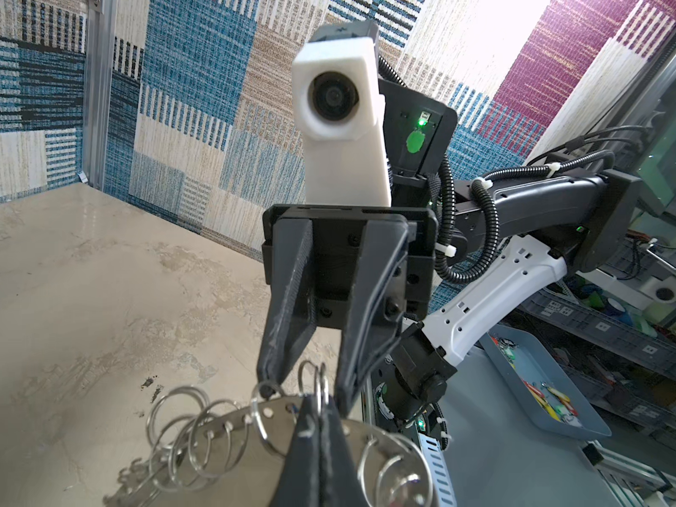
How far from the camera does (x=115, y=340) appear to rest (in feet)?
1.217

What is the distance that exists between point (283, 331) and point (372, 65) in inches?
4.30

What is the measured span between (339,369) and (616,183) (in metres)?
0.404

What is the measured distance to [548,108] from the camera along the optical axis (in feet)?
1.954

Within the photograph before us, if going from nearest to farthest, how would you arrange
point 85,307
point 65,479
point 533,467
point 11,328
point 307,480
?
point 307,480
point 65,479
point 11,328
point 85,307
point 533,467

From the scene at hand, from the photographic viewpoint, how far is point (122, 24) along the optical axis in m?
0.535

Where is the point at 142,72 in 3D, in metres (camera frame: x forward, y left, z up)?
(0.572, 0.425, 0.367)

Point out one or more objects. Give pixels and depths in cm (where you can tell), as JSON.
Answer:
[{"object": "split rings", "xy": [179, 415]}, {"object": "gray plate", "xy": [278, 408], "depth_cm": 10.1}]

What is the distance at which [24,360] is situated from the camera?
11.99 inches

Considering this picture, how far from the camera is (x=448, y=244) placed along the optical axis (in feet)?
0.824

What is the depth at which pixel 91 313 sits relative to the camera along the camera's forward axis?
38.4 cm

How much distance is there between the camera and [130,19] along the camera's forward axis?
531mm

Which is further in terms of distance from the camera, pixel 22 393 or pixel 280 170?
pixel 280 170

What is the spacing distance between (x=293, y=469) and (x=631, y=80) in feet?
2.752

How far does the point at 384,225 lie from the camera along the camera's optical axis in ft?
0.472

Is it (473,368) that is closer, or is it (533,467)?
(533,467)

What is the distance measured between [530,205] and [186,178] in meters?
0.689

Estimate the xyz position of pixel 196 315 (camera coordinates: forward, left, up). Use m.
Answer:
(0.468, 0.243, -0.098)
